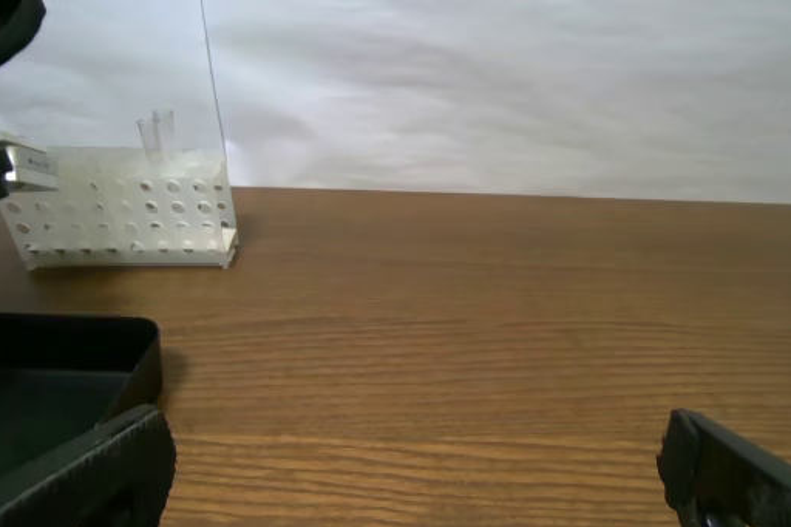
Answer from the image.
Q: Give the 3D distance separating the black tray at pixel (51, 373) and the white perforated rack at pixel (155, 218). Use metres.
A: 0.153 m
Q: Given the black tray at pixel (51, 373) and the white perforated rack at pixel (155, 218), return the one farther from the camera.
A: The white perforated rack
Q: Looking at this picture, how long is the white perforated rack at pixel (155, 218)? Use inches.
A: 7.5 in
